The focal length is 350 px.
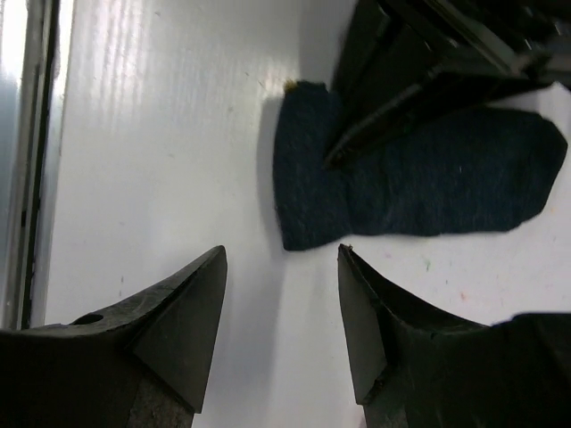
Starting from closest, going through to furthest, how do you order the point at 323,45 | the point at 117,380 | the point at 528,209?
the point at 117,380 < the point at 323,45 < the point at 528,209

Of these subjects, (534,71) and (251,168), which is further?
(251,168)

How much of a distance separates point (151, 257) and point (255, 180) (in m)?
0.068

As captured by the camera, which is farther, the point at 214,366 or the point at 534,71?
the point at 214,366

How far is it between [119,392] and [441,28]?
136 millimetres

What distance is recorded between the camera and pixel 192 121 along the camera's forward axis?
7.05 inches

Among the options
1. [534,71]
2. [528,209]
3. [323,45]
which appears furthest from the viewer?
[528,209]

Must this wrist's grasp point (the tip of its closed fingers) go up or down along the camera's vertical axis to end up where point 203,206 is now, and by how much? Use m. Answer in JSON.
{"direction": "up", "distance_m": 0.022}

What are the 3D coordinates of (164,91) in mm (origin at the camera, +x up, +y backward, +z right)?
(60, -174, -64)

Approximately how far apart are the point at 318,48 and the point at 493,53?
0.343 ft

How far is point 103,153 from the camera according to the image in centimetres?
17.0

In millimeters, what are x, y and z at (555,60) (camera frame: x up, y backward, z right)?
(57, -131, 99)

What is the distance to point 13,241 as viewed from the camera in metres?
0.163

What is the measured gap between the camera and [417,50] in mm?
124

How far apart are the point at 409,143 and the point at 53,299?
0.682 feet

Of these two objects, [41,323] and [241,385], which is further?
[241,385]

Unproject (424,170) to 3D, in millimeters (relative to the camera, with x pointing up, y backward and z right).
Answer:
(25, -207, 78)

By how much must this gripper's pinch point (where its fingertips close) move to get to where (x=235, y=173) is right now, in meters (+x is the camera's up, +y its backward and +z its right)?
(0.039, -0.039, -0.026)

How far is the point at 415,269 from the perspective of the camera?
0.226 meters

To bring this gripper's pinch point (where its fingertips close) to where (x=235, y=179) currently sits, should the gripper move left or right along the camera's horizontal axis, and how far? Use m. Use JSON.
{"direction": "left", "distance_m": 0.025}

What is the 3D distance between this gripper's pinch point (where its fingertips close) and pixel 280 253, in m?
0.052

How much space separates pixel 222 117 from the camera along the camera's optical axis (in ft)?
0.599

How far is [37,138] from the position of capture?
161 millimetres

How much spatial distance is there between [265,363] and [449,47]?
7.23 inches

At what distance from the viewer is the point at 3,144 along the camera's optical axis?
15.7 centimetres

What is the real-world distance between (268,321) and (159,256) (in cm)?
7.2

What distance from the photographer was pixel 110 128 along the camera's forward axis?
169 mm
